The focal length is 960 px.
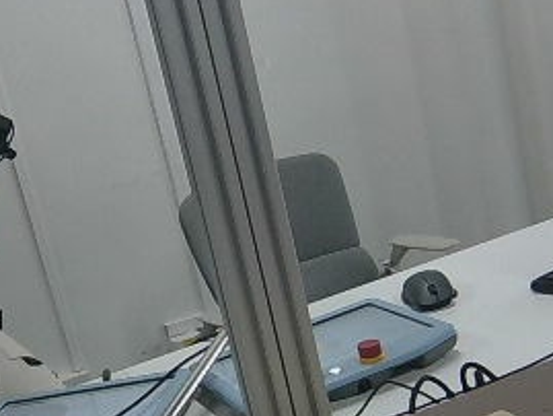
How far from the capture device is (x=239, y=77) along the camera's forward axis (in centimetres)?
70.2

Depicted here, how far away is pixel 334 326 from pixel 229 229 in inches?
25.42

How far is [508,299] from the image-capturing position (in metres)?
1.37

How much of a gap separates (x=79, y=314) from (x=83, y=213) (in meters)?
0.29

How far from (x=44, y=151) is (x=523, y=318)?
1645 millimetres

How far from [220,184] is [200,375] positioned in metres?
0.53

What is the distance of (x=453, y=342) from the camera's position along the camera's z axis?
1.20 m

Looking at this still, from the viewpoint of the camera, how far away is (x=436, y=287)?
1.41 m

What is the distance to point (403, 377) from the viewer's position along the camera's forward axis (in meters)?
1.16

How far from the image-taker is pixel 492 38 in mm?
2807

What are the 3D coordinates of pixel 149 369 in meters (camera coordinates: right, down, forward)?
(-0.181, 0.230, 1.347)

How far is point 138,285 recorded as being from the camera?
8.972 feet

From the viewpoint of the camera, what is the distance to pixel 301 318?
73.6 centimetres

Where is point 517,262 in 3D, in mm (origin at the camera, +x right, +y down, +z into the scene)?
(366, 87, 1532)

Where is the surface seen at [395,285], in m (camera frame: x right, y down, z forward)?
(0.183, 0.120, 1.510)

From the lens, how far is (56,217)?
2619 millimetres

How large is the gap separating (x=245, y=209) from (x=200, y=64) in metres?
0.11
